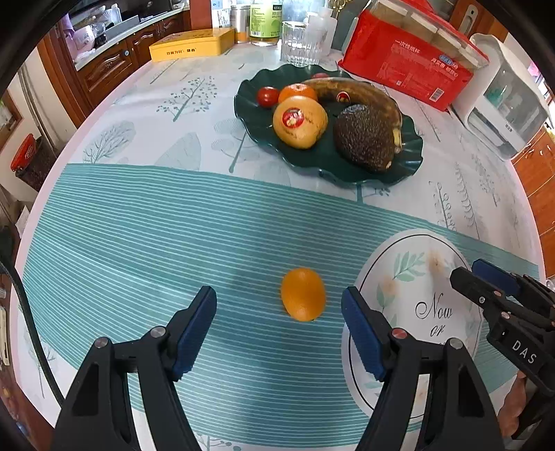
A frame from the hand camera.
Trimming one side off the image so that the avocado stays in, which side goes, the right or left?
left

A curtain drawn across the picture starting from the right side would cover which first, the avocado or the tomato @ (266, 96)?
the avocado

